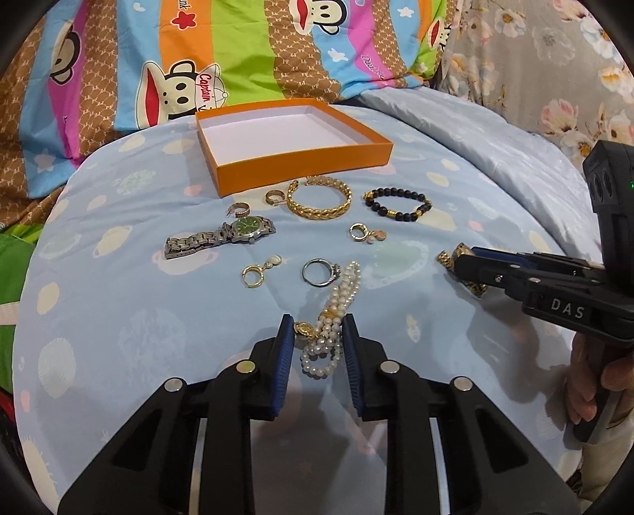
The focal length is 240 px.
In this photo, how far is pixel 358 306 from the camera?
0.484 feet

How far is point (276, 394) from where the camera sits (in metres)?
0.07

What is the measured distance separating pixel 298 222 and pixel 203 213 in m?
0.08

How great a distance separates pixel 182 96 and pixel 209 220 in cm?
41.2

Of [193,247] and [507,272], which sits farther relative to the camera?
[193,247]

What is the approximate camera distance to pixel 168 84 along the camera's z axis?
33.9cm

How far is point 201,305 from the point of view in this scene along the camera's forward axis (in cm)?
13.4

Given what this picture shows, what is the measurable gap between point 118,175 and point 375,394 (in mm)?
345

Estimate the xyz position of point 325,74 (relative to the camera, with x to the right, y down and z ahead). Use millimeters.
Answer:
(23, -475, 501)

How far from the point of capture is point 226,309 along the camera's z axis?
136 mm

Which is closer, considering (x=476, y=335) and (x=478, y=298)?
(x=476, y=335)

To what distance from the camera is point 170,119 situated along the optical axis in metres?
0.39

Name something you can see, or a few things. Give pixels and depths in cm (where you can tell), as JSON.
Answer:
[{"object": "silver watch", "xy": [222, 236], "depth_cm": 17.0}, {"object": "gold bangle", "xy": [320, 198]}, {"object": "ring", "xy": [317, 272]}, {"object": "pearl bracelet", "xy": [332, 317]}, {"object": "black bead bracelet", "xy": [398, 204]}, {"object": "bed cover", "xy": [119, 317], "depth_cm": 11.7}]

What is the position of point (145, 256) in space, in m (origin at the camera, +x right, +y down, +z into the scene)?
(-0.130, -0.001, 0.151)

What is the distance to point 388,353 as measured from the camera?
0.13 m

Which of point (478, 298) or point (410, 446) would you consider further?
point (478, 298)

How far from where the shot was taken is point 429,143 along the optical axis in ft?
1.27

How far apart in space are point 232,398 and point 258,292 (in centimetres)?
8.8
